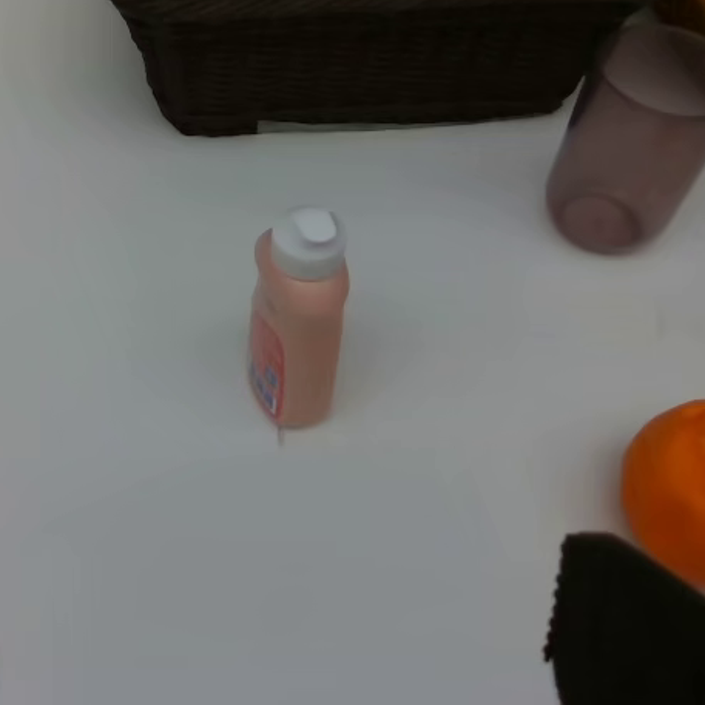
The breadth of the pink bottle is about 3.8 centimetres.
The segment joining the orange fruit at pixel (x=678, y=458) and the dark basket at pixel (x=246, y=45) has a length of 27.6 centimetres.
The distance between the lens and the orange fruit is 35.2 centimetres.
